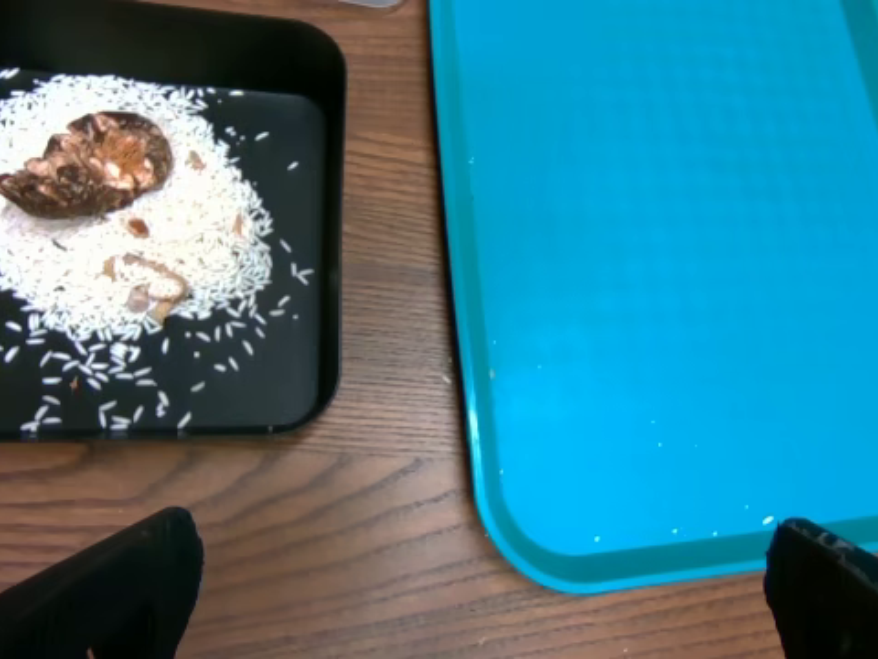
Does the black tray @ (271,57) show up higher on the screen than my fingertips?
Yes.
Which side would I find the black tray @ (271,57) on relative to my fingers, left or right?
Left.
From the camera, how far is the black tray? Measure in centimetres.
27.9 centimetres.
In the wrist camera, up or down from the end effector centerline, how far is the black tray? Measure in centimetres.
6.5 centimetres up.
